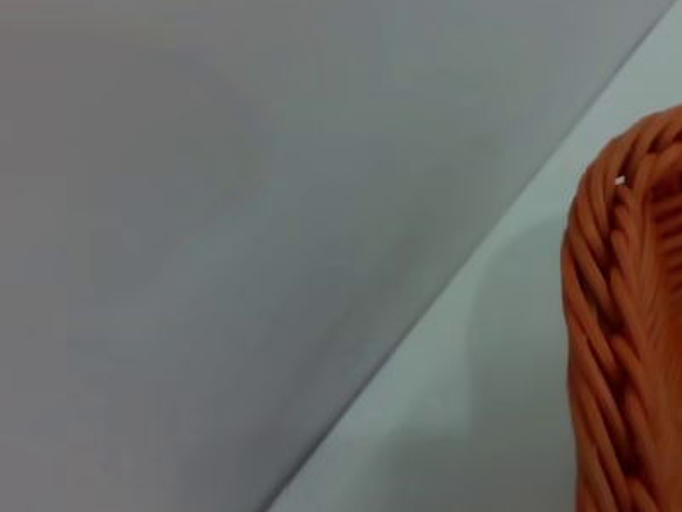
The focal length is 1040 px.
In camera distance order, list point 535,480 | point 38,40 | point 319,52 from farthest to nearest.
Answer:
point 535,480 → point 319,52 → point 38,40

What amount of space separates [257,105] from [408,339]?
143 millimetres

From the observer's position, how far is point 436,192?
0.301m

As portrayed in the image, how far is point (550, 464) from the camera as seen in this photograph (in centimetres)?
30.9

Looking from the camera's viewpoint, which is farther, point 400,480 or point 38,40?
point 400,480

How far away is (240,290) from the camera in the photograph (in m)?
0.242

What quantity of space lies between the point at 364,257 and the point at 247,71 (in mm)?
94

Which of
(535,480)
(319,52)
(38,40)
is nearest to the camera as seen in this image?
(38,40)

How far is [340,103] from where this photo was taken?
0.777 ft

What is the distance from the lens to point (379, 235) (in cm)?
28.6

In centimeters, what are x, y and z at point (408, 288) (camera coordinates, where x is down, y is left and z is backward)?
(1.0, -2.1, -31.9)

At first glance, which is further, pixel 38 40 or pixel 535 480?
pixel 535 480

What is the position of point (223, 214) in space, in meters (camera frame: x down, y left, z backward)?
(-0.009, 0.025, -0.222)

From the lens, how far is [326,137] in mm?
240

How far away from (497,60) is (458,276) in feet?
0.270

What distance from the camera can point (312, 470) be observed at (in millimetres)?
325

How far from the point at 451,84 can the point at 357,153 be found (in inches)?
1.47

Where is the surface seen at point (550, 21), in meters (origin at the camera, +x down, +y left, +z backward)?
(-0.068, -0.061, -0.301)

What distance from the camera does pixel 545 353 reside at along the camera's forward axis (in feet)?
1.068

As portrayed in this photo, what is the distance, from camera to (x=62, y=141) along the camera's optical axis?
173 millimetres

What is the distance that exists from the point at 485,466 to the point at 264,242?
0.115 m

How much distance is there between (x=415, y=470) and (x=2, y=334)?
0.164m

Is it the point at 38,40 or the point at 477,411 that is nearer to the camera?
the point at 38,40
